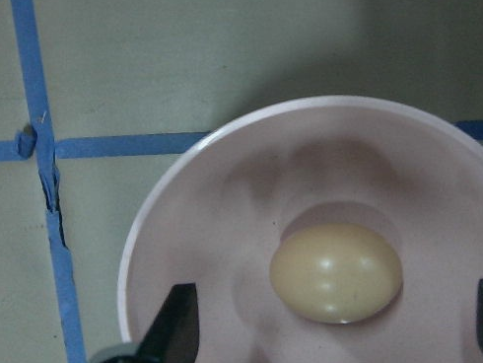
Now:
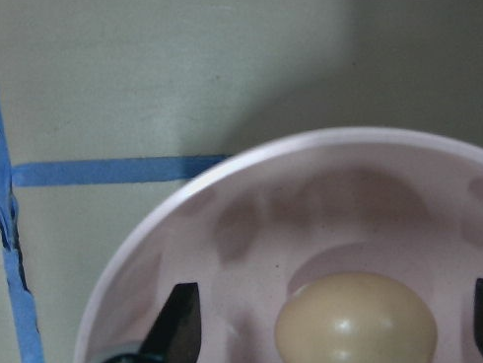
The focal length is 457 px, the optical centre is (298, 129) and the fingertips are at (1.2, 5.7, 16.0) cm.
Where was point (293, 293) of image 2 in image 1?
[285, 240]
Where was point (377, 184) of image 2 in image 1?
[355, 151]
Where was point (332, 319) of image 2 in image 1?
[317, 259]
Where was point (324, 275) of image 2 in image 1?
[311, 225]
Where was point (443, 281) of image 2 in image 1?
[410, 235]
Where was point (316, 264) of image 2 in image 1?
[305, 218]
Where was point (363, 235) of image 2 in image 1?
[344, 195]
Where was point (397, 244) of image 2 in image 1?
[373, 203]
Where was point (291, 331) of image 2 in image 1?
[283, 269]
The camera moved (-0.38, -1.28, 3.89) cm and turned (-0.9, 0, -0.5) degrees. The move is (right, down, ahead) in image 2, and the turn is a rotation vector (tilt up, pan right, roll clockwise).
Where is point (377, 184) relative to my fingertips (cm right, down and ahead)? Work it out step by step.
Match in image 1: (355, 151)
Lens distortion: small
Without the rotation = (355, 151) rotated by (0.9, 0, 0.5) degrees = (355, 144)
Shift in y = 144 - 184 = -40 px
Pixels from centre = 144 - 129 = 15 px
Depth = (focal length · move down - pixels from centre · move ahead) / shift = (457 · (-1.28) - 15 · 3.89) / (-40) = (-584.96 - 58.35) / (-40) = -643.31 / (-40) = 16.1 cm
Right of the camera = (x - centre x) · depth / focal length = (377 - 298) · 16.1 / 457 = 2.8 cm
Down from the camera = (y - centre y) · depth / focal length = (184 - 129) · 16.1 / 457 = 1.9 cm
From the fingertips = (right, down, depth) - fingertips = (2.8, 1.9, 16.1) - (1.2, 5.7, 16.0) = (1.6, -3.8, 0.1) cm
Would closing now pinch that exact spot? no
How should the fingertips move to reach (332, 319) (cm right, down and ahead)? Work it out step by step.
Match in image 1: (317, 259)
Lens distortion: small
Without the rotation = (317, 259) rotated by (0.9, 0, 0.5) degrees = (316, 251)
Shift in y = 251 - 319 = -68 px
Pixels from centre = 251 - 129 = 122 px
Depth = (focal length · move down - pixels from centre · move ahead) / shift = (457 · (-1.28) - 122 · 3.89) / (-68) = (-584.96 - 474.58) / (-68) = -1059.54 / (-68) = 15.6 cm
Right of the camera = (x - centre x) · depth / focal length = (332 - 298) · 15.6 / 457 = 1.2 cm
Down from the camera = (y - centre y) · depth / focal length = (319 - 129) · 15.6 / 457 = 6.5 cm
From the fingertips = (right, down, depth) - fingertips = (1.2, 6.5, 15.6) - (1.2, 5.7, 16.0) = (0.0, 0.8, -0.4) cm
Would closing now pinch that exact spot? yes
